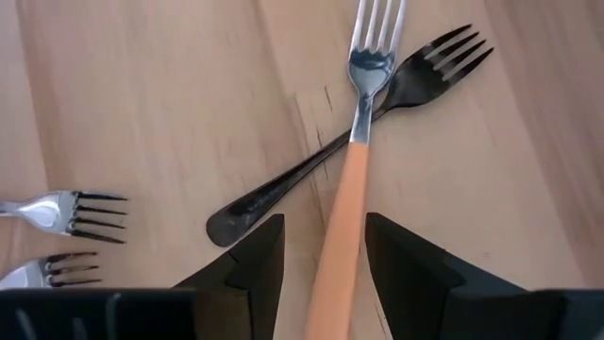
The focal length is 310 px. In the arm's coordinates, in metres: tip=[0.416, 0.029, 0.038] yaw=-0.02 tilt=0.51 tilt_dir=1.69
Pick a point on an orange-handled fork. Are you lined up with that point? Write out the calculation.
Orange-handled fork: pixel (351, 179)
Where the gripper would land: (328, 221)
Error right in the image ≈ 0.012 m
Error up in the image ≈ 0.019 m
Image right, in the arm's axes = (cos(yaw), sin(yaw)) = (cos(-0.02), sin(-0.02)) = (1.000, -0.020)
Image up, in the arm's axes = (-sin(yaw), cos(yaw)) = (0.020, 1.000)
Move = error right × image right + error up × image up = 0.012 × (1.000, -0.020) + 0.019 × (0.020, 1.000) = (0.012, 0.019) m
New position = tip + move = (0.416, 0.029) + (0.012, 0.019) = (0.428, 0.048) m
Length of the move = √(0.012² + 0.019²) = 0.022 m
Lined up (within 0.02 m)? 0.022 ≥ 0.02, so no
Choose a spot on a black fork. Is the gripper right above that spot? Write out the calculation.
Black fork: pixel (326, 153)
Where the gripper would land: (328, 221)
Error right in the image ≈ -0.001 m
Error up in the image ≈ 0.034 m
Image right, in the arm's axes = (cos(yaw), sin(yaw)) = (cos(-0.02), sin(-0.02)) = (1.000, -0.020)
Image up, in the arm's axes = (-sin(yaw), cos(yaw)) = (0.020, 1.000)
Move = error right × image right + error up × image up = -0.001 × (1.000, -0.020) + 0.034 × (0.020, 1.000) = (0.000, 0.034) m
New position = tip + move = (0.416, 0.029) + (0.000, 0.034) = (0.416, 0.063) m
Length of the move = √(0.000² + 0.034²) = 0.034 m
Lined up (within 0.02 m)? 0.034 ≥ 0.02, so no
